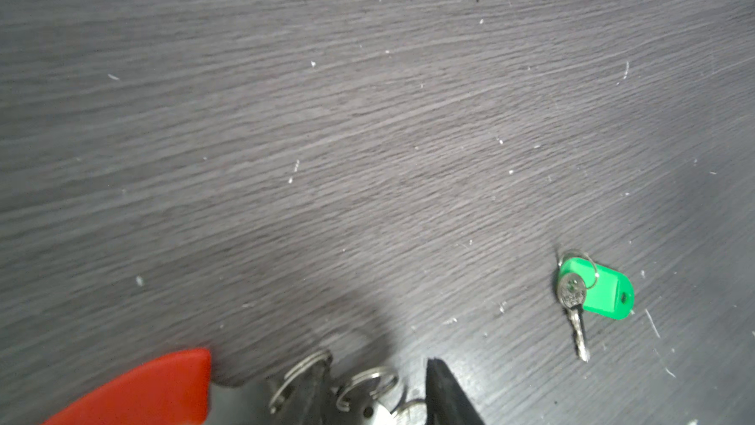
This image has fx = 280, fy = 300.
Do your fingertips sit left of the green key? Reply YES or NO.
YES

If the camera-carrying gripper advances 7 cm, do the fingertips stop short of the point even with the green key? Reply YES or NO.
NO

